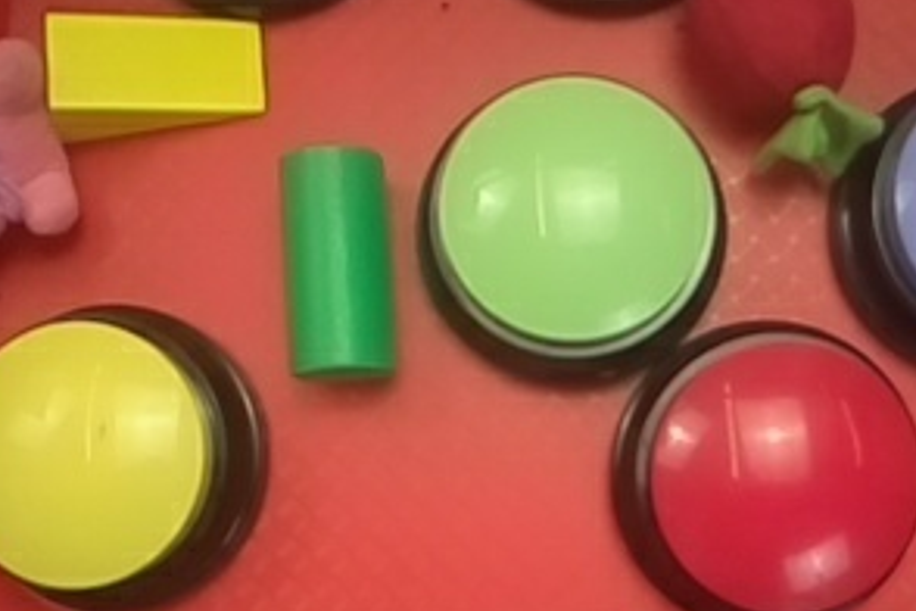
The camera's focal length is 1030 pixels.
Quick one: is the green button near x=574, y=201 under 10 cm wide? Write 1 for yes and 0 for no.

1

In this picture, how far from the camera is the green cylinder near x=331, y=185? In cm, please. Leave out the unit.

28.3

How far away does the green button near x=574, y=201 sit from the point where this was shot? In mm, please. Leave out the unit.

275

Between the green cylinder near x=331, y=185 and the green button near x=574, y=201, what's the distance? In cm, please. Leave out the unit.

6.8

